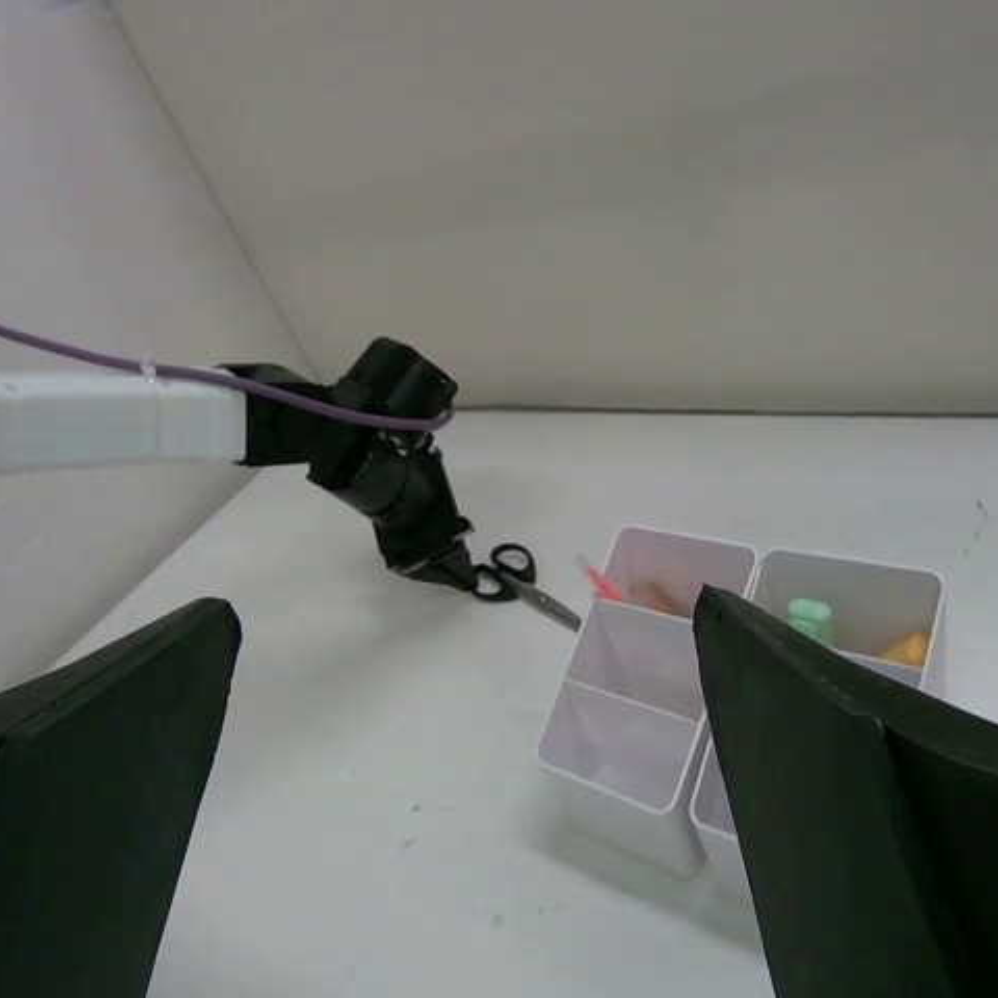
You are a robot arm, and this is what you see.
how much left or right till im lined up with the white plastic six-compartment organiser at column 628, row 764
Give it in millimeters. 92 millimeters right.
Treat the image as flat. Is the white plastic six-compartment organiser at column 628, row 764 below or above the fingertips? Below.
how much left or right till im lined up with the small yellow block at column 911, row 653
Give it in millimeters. 229 millimeters right.
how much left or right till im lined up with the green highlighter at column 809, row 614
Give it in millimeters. 178 millimeters right.
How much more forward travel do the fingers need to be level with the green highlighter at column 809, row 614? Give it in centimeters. 15.8 centimeters.
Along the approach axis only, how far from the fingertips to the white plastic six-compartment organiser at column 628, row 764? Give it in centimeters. 12.7 centimeters.
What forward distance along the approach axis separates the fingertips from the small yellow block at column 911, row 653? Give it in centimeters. 13.6 centimeters.
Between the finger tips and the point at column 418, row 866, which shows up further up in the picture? The finger tips.
